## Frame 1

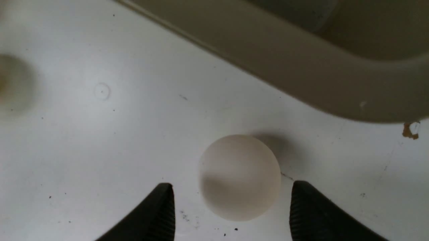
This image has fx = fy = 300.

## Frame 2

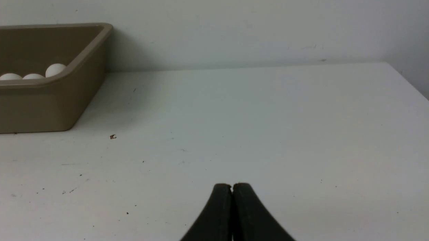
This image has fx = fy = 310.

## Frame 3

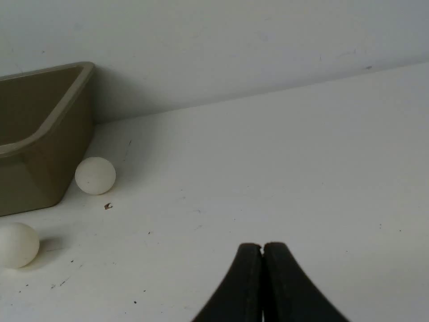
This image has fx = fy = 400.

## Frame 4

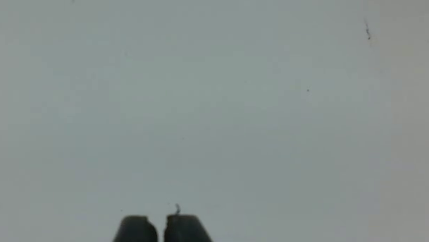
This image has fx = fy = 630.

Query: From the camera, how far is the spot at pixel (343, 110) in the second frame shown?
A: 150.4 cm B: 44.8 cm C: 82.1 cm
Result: B
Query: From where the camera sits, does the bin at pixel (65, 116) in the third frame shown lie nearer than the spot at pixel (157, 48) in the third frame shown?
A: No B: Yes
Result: B
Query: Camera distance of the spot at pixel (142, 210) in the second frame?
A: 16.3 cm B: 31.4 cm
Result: B
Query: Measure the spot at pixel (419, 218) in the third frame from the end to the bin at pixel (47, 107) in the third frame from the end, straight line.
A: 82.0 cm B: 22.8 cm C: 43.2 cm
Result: C
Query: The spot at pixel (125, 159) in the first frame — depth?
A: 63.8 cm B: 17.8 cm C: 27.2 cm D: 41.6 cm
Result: B
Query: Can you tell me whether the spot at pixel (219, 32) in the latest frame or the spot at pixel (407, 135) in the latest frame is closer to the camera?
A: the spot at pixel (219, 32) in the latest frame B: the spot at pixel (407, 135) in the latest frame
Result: B
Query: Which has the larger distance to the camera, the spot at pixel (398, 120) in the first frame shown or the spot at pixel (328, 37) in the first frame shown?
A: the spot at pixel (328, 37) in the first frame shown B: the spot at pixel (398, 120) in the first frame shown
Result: A
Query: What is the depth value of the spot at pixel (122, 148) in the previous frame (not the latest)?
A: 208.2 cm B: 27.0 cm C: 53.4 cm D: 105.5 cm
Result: C
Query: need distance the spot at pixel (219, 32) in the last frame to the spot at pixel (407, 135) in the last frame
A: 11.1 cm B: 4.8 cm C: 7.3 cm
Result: A
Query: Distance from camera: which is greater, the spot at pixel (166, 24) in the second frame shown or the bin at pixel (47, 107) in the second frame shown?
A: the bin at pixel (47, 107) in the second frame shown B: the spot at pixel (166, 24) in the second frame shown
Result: B
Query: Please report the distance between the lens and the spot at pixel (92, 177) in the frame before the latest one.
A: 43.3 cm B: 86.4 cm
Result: A
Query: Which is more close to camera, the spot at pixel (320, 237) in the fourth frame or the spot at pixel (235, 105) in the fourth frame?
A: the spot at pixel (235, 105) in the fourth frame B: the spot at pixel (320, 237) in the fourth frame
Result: B
